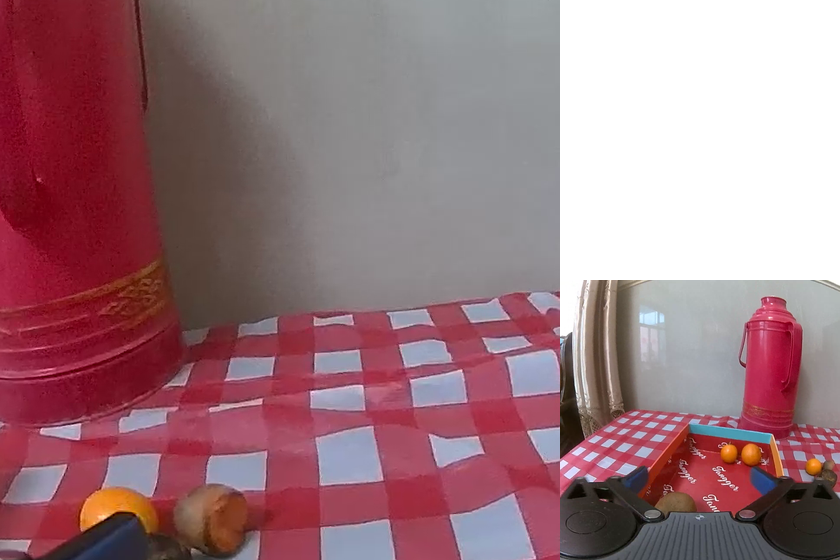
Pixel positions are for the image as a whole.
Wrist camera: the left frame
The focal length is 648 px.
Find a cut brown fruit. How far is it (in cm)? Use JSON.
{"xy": [212, 518], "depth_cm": 24.9}
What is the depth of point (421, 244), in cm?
50.2
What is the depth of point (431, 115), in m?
0.462
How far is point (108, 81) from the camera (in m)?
0.328
